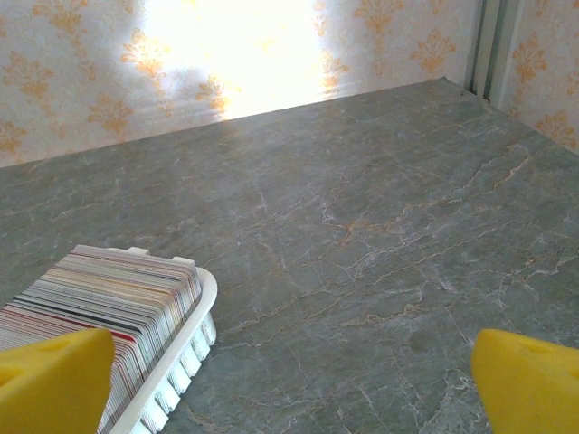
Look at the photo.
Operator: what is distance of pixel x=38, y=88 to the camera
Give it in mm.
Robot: 426 mm
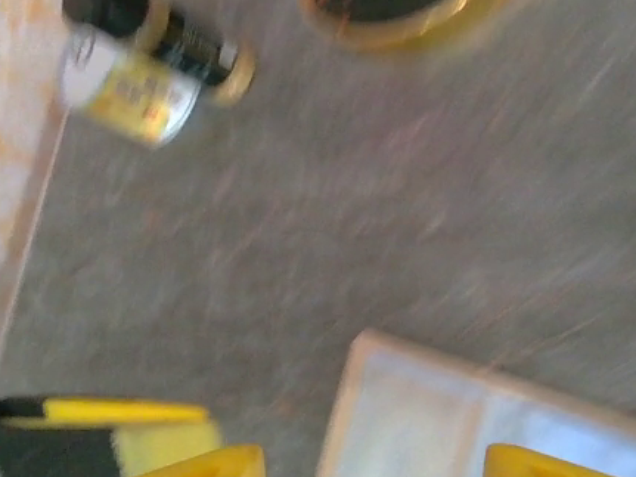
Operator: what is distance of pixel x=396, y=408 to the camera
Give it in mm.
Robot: 249 mm
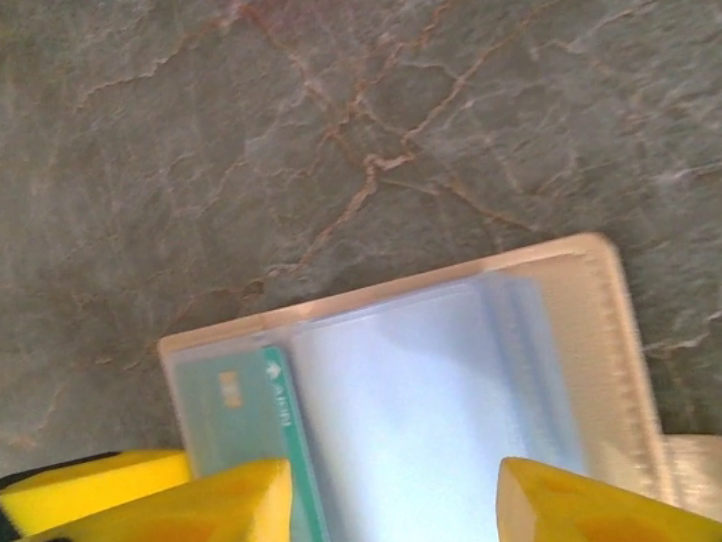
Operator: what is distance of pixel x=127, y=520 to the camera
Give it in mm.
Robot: 70 mm
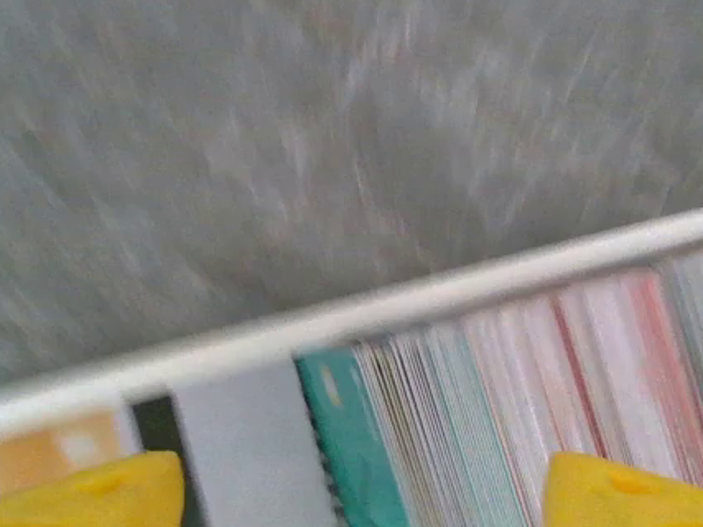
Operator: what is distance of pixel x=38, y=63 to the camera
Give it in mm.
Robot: 197 mm
